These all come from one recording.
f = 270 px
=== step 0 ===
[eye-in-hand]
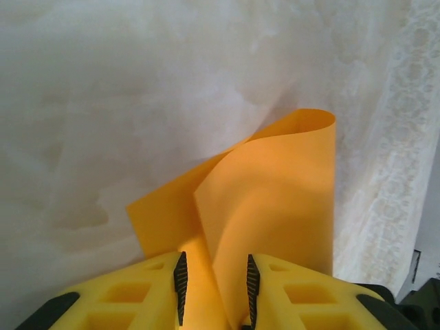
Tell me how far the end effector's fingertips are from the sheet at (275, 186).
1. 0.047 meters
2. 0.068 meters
1.
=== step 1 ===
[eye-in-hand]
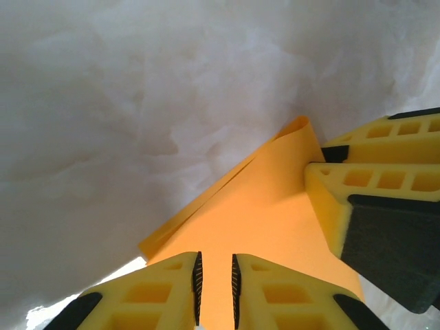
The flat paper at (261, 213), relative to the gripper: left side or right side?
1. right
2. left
1.
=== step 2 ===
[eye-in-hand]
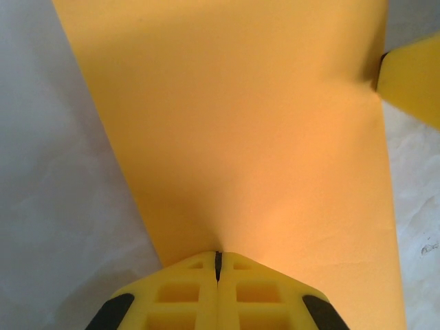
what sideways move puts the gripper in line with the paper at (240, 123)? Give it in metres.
Right 0.007 meters.
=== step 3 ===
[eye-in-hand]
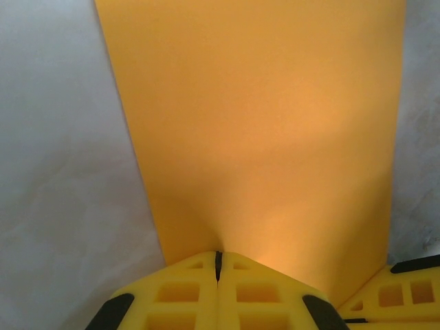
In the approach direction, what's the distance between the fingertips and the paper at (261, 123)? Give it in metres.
0.011 meters.
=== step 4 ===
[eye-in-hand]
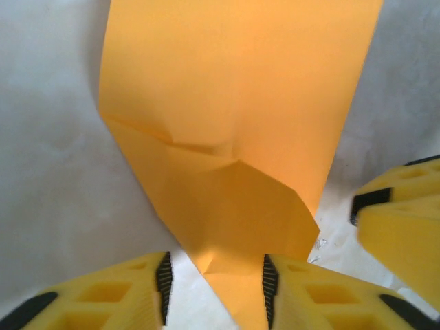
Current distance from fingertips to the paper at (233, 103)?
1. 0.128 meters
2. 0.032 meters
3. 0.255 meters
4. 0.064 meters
4.
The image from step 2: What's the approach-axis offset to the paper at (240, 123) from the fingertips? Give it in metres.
0.014 meters.
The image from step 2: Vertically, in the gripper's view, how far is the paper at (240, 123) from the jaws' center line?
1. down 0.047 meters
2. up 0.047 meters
2.
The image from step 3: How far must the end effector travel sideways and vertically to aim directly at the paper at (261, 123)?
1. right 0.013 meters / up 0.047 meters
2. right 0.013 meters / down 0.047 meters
1.
